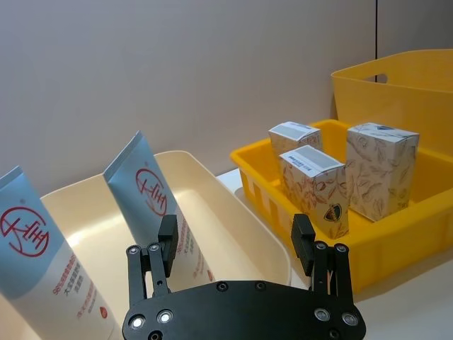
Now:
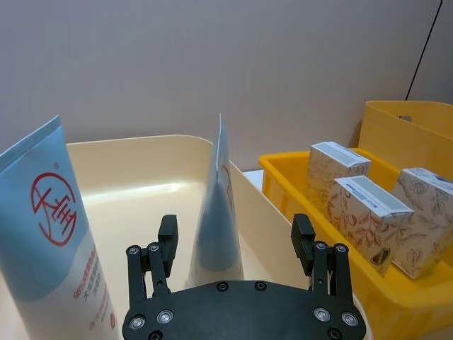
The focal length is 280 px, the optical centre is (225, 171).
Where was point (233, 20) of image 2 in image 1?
[175, 43]
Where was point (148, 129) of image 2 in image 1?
hidden
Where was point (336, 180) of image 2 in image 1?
[281, 155]
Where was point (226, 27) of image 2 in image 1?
[172, 50]
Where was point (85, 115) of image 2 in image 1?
[77, 159]
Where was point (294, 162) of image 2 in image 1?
[265, 149]
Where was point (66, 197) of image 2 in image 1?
[36, 222]
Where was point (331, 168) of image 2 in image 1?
[287, 146]
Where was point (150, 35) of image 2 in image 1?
[109, 79]
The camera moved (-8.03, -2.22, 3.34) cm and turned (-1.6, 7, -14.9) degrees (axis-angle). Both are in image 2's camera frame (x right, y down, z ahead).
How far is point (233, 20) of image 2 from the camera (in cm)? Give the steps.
Match in image 1: (175, 43)
Lens distortion: small
With the camera's turn undone = (175, 43) rotated by (1.6, -7, 14.9) degrees = (176, 17)
Shift in x = 176 − 233 = -57 px
Pixels from centre = 176 − 225 = -49 px
Depth = (focal length × move right − pixels from centre × move ahead) ÷ shift = (280 × (-8.03) − (-49) × 3.34) ÷ (-57) = (-2248.4 − (-163.66)) ÷ (-57) = -2084.74 ÷ (-57) = 36.6 cm
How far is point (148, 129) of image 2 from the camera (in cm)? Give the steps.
Match in image 1: hidden, so can't triangulate
Estimated depth ≈ 39.3 cm
